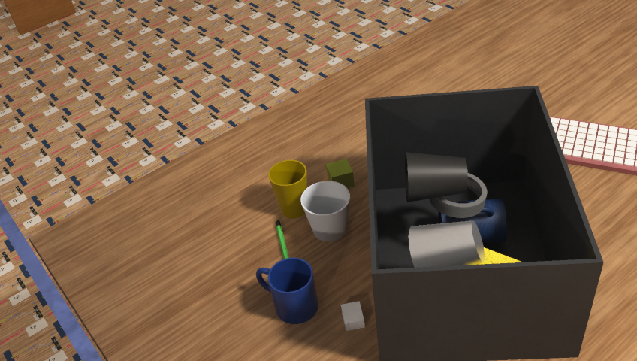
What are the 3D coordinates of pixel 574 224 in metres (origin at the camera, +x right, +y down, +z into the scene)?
(0.369, 0.063, 0.968)

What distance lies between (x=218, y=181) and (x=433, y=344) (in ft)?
1.99

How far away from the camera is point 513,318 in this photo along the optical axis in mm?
954

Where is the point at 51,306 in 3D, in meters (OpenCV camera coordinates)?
(-0.357, 0.168, 0.897)

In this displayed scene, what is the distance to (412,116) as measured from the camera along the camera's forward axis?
1.21 m

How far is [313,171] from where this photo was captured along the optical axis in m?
1.40

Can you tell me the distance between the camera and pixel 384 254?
1.20 m

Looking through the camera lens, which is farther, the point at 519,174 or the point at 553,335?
the point at 519,174

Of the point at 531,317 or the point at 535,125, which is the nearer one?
the point at 531,317

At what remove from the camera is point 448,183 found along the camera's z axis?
1.06 meters

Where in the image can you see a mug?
[289, 280]

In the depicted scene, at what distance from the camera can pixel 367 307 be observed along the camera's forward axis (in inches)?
44.31

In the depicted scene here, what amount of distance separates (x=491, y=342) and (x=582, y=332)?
5.09 inches

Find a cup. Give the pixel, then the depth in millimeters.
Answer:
(434, 176), 1052 millimeters

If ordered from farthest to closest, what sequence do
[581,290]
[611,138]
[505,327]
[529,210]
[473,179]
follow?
[611,138] → [529,210] → [473,179] → [505,327] → [581,290]

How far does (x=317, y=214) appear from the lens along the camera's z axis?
118.4cm

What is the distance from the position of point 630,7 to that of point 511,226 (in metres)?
0.87

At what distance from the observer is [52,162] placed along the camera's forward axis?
2735 mm

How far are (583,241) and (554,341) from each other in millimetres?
166
